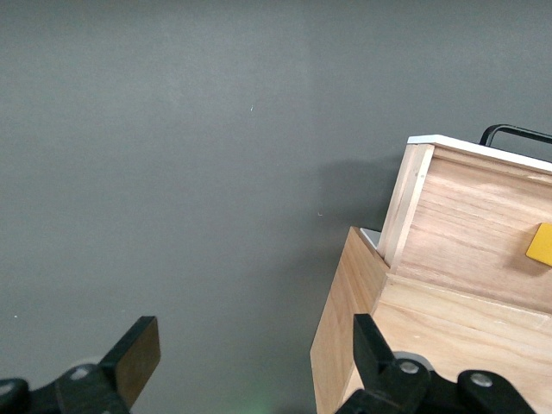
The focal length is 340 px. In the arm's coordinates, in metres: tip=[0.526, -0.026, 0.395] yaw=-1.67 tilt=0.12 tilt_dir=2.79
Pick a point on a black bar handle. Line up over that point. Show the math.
Black bar handle: at (506, 128)
Going straight down, the gripper lands at: (279, 199)
Gap right in the picture ≈ 0.276 m
Gap up in the picture ≈ 0.105 m
Picture right, in the arm's axes = (cos(yaw), sin(yaw)) = (cos(-1.67), sin(-1.67)) = (-0.099, -0.995)
Picture up, in the arm's axes = (-sin(yaw), cos(yaw)) = (0.995, -0.099)
Move = gap right · picture right + gap up · picture up = 0.276 · (-0.099, -0.995) + 0.105 · (0.995, -0.099) = (0.077, -0.285) m
Target = tip + move = (0.526, -0.026) + (0.077, -0.285) = (0.603, -0.311) m
Length of the move = √(0.077² + (-0.285)²) = 0.295 m
Lined up before moving (within 0.02 m)? 0.295 ≥ 0.02, so no
